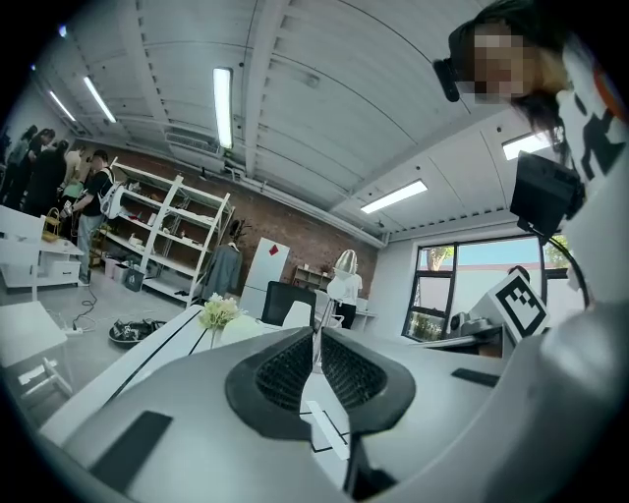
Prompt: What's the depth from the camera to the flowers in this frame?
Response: 0.45 m

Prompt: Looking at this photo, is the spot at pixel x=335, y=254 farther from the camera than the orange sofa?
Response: Orange sofa not found

